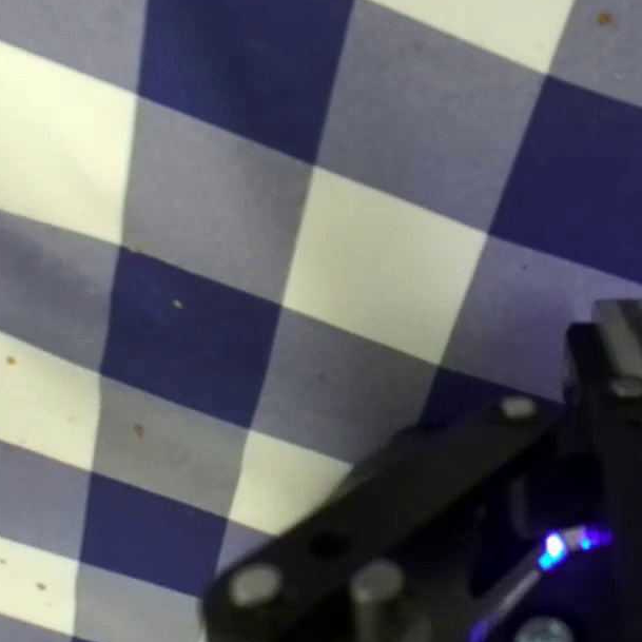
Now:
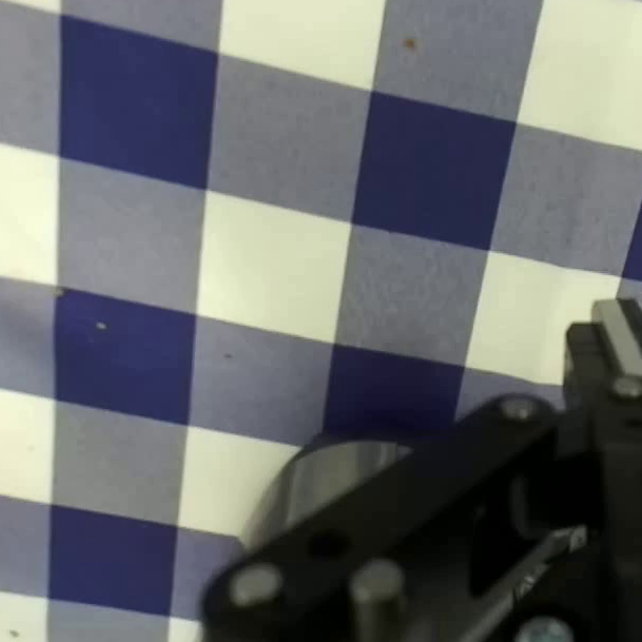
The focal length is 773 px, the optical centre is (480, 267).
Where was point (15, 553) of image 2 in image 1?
[48, 513]
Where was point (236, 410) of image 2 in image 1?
[310, 416]
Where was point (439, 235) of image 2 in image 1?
[595, 261]
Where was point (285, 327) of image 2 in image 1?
[384, 338]
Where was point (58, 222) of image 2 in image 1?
[128, 174]
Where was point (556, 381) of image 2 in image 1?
out of view
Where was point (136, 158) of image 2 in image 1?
[232, 111]
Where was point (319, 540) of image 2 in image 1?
on the gripper
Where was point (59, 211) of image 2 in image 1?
[130, 160]
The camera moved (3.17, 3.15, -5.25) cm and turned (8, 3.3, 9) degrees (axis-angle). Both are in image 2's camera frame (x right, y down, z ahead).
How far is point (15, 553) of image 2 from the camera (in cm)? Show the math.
Same point in image 1: (48, 513)
Lens distortion: small
Corrected for the turn = (48, 513) rotated by (-8, -3.3, -9) degrees = (15, 726)
Parallax in y = 726 - 553 = 173 px
Pixels from centre = 726 - 267 = 459 px
Depth = (focal length × move down - pixels from centre × move ahead) / parallax = (773 × 3.15 - 459 × (-5.25)) / 173 = (2434.95 - (-2409.75)) / 173 = 4844.7 / 173 = 28.0 cm
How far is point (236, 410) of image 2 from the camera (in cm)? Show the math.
Same point in image 1: (310, 416)
Lens distortion: small
Corrected for the turn = (310, 416) rotated by (-8, -3.3, -9) degrees = (291, 565)
Parallax in y = 565 - 410 = 155 px
Pixels from centre = 565 - 267 = 298 px
Depth = (focal length × move down - pixels from centre × move ahead) / parallax = (773 × 3.15 - 298 × (-5.25)) / 155 = (2434.95 - (-1564.5)) / 155 = 3999.45 / 155 = 25.8 cm
